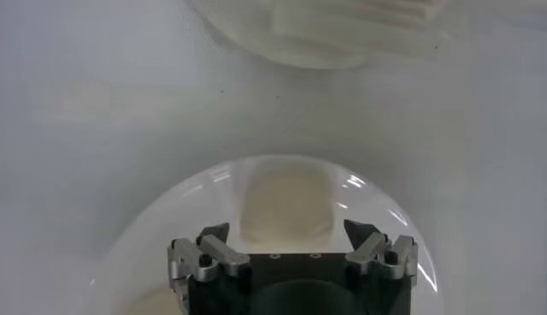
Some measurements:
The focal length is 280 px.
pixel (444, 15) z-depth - 30 centimetres
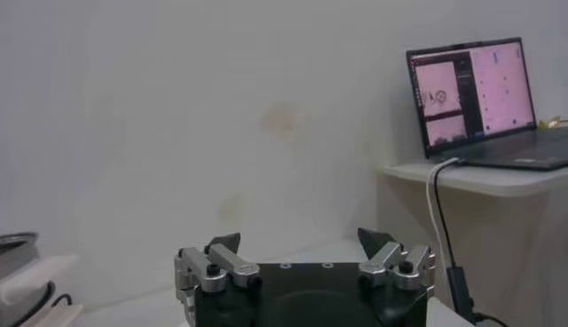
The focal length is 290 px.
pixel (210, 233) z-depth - 66 centimetres
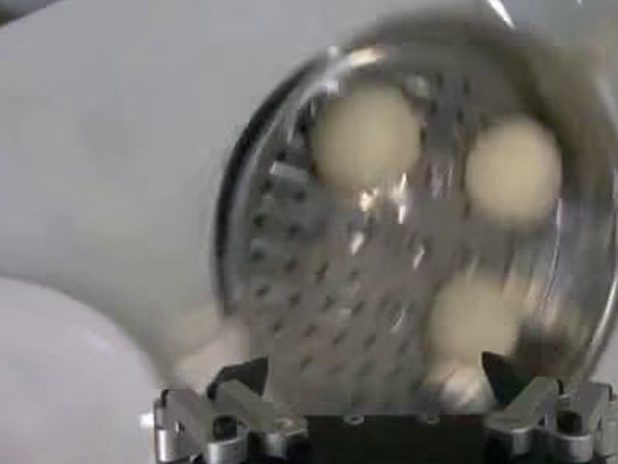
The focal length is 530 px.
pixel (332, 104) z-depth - 35 centimetres
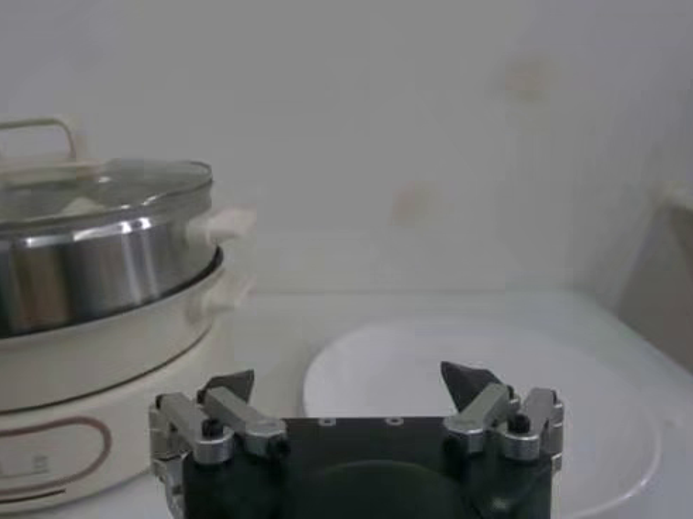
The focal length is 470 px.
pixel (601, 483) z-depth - 35 centimetres
